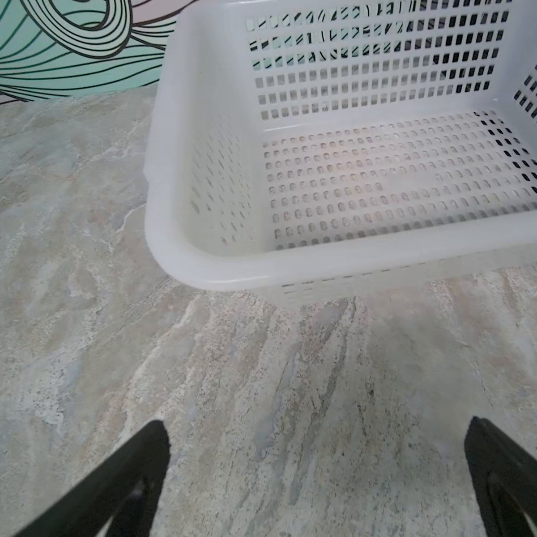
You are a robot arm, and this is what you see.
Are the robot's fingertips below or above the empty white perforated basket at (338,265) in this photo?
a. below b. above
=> a
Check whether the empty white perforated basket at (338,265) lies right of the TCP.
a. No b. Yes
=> b
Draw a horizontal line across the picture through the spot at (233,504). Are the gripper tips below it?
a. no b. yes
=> a
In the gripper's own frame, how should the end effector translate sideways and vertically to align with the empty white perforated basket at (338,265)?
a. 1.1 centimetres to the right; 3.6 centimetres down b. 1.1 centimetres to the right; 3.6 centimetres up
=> b
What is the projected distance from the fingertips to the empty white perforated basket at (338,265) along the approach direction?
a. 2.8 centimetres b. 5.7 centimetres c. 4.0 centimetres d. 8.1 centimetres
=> c
